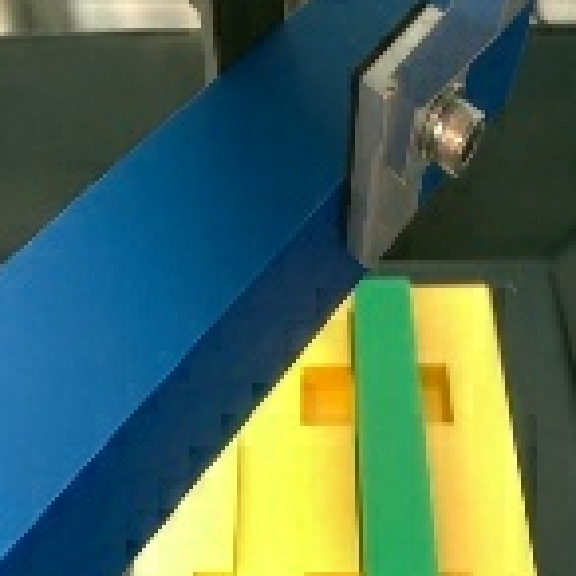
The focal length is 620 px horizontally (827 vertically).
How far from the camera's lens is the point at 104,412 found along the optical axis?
0.372 feet

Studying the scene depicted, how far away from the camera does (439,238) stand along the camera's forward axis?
0.50 m

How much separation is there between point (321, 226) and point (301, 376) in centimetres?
28.0

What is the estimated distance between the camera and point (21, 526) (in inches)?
4.07

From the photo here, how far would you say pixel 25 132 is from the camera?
1.485ft

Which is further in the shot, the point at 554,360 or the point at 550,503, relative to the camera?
the point at 554,360

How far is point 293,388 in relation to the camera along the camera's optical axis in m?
0.41

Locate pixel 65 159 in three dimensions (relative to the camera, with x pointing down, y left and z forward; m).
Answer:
(-0.074, 0.171, 0.466)

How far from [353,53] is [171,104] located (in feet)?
0.97

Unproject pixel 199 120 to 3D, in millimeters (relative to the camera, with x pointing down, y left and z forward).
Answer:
(-31, 22, 150)

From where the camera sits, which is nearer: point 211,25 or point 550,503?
point 211,25

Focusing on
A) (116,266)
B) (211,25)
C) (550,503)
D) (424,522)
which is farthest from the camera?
(550,503)

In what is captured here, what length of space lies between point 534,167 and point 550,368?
114mm

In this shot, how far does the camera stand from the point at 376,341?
38.6 cm

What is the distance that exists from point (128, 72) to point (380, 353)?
225 mm

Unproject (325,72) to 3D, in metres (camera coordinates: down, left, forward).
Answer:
(-0.042, -0.010, 0.160)

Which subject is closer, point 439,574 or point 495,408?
point 439,574

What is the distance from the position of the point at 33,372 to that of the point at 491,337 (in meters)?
0.35

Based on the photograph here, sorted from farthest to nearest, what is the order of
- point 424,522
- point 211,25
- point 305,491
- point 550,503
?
1. point 550,503
2. point 305,491
3. point 424,522
4. point 211,25

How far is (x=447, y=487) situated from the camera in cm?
37.1

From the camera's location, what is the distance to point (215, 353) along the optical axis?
0.419ft

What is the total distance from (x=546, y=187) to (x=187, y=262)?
40.7cm

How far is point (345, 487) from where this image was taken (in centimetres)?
37.4
